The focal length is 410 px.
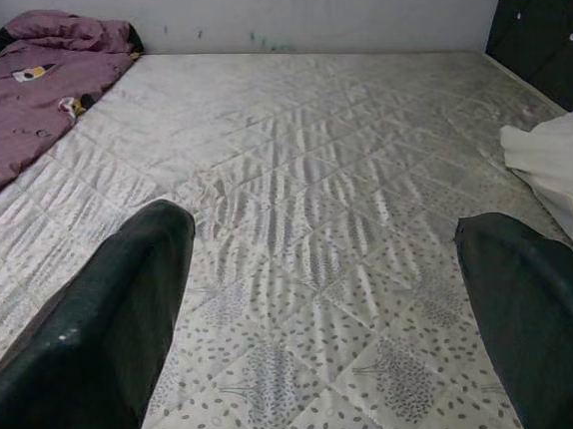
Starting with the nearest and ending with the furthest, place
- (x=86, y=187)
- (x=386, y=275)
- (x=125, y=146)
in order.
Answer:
(x=386, y=275), (x=86, y=187), (x=125, y=146)

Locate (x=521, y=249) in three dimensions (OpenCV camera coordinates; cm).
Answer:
(4.6, 0.7, 7.9)

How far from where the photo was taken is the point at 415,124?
1.00m

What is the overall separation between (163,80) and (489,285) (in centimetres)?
129.2

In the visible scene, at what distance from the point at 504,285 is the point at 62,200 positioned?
0.81 metres

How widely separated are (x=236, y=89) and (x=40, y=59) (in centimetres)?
64.5

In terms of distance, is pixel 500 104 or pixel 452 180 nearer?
pixel 452 180

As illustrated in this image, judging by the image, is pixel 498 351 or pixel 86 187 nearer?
pixel 498 351

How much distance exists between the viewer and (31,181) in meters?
0.81

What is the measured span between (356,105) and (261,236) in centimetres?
57.9

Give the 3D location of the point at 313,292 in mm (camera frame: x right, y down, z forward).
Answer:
(38, 110, 578)

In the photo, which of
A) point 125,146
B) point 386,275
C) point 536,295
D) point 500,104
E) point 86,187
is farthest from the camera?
point 500,104

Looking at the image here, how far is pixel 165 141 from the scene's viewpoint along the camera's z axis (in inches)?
36.72

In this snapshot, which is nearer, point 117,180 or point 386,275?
point 386,275

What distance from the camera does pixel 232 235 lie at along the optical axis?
0.67 meters

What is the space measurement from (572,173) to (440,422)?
1.558ft

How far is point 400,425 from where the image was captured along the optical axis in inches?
17.15

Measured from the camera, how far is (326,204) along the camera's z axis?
0.74m

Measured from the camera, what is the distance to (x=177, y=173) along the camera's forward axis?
2.719ft

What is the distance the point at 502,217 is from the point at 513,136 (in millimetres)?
854

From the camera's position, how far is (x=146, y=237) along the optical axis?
0.08 metres

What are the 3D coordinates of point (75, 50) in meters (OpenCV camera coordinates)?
(-0.691, -0.538, 1.326)

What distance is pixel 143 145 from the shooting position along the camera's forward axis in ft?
3.02
